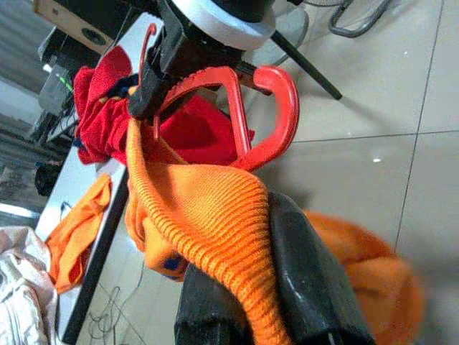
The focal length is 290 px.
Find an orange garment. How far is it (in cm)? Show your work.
Location: (69, 242)
Edge pixels: (55, 284), (90, 188)
Span in the image = √((90 - 55)² + (284 - 188)²) = 102 px
Physical span ≈ 18.9 cm
Distance from the camera = focal length · physical span / span in the image = 290 · 18.9 / 102 = 53.7 cm
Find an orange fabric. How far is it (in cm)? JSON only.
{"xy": [208, 210], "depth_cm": 7.3}
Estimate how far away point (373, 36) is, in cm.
112.1
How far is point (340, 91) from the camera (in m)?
1.150
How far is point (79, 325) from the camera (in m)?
0.481
